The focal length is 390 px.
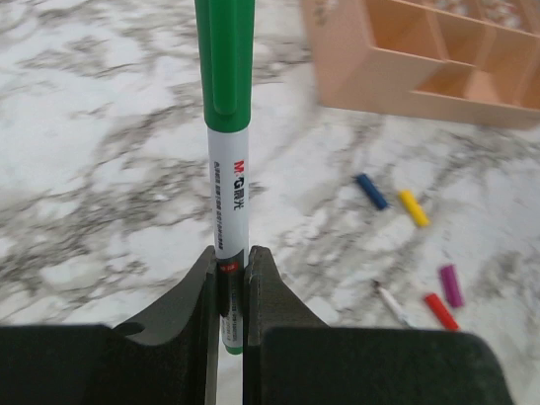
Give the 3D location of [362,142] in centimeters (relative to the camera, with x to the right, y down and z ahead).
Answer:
(9.6, -6.2, 40.4)

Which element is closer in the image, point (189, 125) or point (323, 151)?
point (189, 125)

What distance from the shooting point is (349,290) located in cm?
33.8

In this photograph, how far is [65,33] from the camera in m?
0.319

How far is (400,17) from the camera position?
1.242 feet

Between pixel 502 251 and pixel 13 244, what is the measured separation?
46.3 cm

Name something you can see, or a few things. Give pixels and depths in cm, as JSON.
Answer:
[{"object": "green pen", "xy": [229, 193], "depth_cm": 9.9}]

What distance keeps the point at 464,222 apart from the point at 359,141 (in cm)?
14.5

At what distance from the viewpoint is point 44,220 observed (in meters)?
0.264

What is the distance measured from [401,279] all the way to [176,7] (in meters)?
0.337

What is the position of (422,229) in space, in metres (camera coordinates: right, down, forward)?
(0.153, 0.027, 0.394)

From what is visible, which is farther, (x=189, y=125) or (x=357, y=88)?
(x=357, y=88)

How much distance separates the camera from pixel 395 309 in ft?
1.125

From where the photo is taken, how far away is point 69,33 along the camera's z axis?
1.051ft

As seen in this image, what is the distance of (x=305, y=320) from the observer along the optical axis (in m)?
0.079

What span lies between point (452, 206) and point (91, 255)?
0.359m

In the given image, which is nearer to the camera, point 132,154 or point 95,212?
point 95,212

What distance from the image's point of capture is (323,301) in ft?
1.066
